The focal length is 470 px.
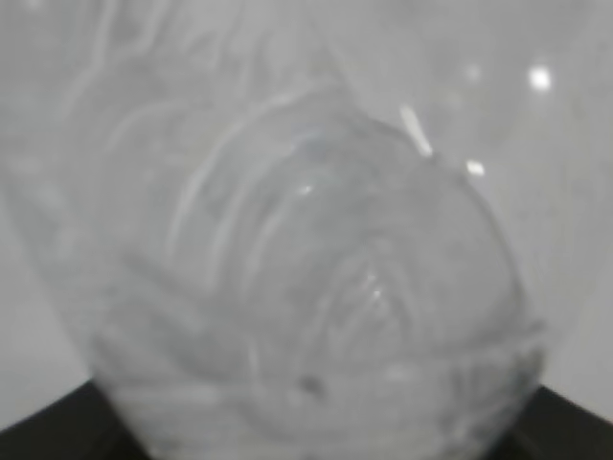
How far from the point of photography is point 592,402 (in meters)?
0.280

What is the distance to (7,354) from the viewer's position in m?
0.270

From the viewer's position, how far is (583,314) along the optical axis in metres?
0.288

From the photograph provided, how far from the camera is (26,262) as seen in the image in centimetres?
29.6

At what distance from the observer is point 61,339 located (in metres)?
0.304

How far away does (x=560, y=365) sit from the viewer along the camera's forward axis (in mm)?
291

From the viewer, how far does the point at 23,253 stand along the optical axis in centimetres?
29.5

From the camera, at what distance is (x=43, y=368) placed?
288 millimetres

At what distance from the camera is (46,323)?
29.8 centimetres
